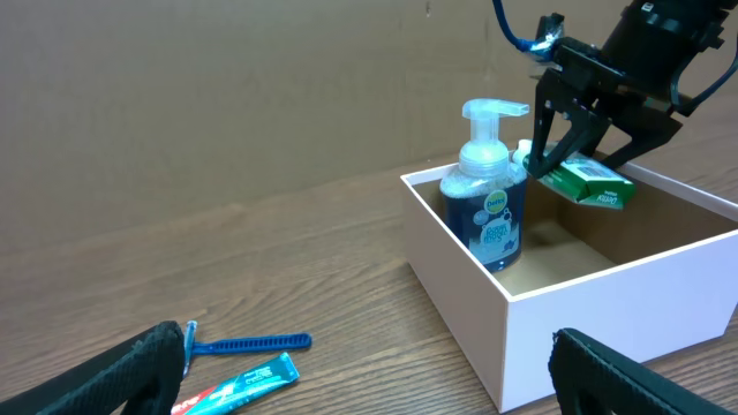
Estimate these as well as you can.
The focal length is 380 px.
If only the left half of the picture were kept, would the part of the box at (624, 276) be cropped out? yes
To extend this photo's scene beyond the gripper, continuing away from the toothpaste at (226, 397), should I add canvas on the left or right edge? right
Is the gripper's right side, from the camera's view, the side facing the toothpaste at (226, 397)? no
